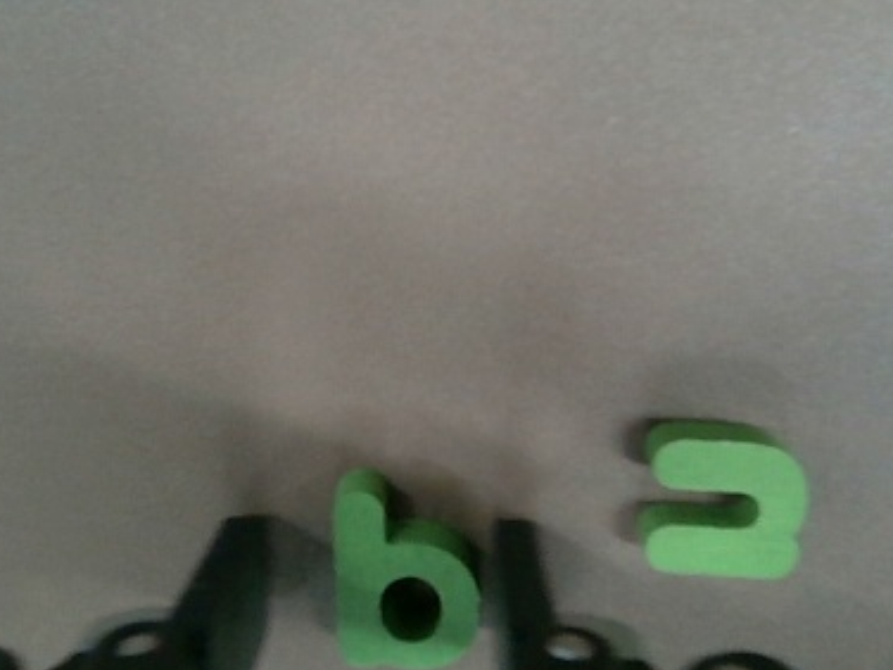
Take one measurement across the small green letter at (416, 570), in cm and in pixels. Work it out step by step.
Actual size ≈ 2.2 cm
Edges: (336, 570), (473, 570)
Apparent size = 473 - 336 = 137 px
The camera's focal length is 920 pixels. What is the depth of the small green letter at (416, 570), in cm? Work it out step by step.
Depth = focal length × actual size / apparent size = 920 × 2.2 / 137 = 14.8 cm
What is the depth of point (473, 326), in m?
0.147
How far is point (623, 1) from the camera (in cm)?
13.5
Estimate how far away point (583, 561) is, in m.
0.155
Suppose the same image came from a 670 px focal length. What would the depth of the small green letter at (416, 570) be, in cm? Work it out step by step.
Depth = focal length × actual size / apparent size = 670 × 2.2 / 137 = 10.8 cm
